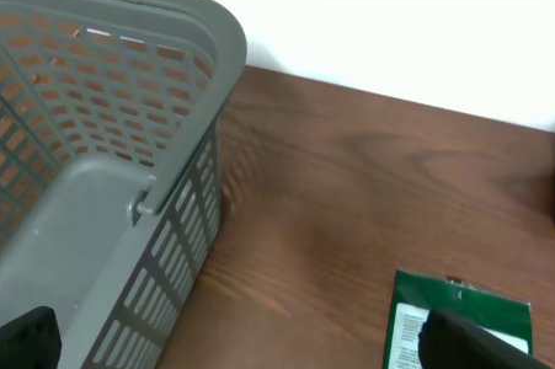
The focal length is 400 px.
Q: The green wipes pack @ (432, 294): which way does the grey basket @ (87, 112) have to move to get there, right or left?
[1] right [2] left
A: 1
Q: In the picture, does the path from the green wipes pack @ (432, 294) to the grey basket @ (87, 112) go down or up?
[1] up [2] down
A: 1
